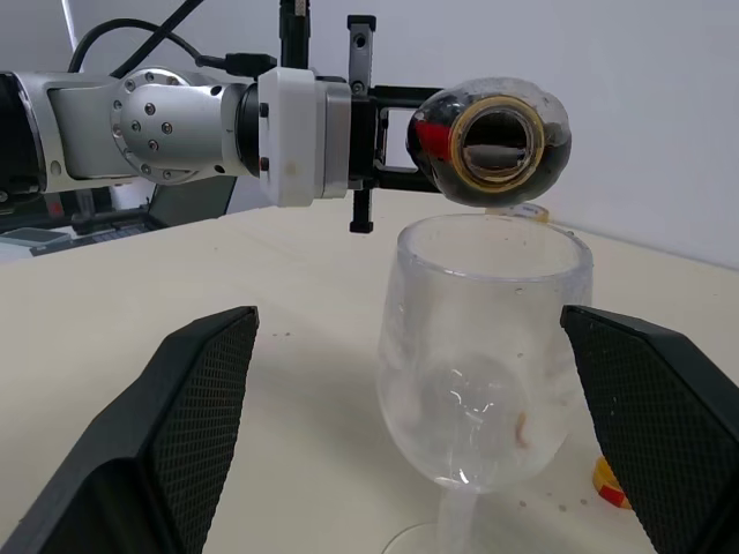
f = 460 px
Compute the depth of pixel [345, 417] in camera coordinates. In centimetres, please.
30.8 centimetres

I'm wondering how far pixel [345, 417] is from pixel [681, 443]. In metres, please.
0.259 metres

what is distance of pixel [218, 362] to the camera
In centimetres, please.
7.9 centimetres

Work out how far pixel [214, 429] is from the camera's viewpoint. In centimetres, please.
7.5 centimetres

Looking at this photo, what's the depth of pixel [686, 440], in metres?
0.065 metres

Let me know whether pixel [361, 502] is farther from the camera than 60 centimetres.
No

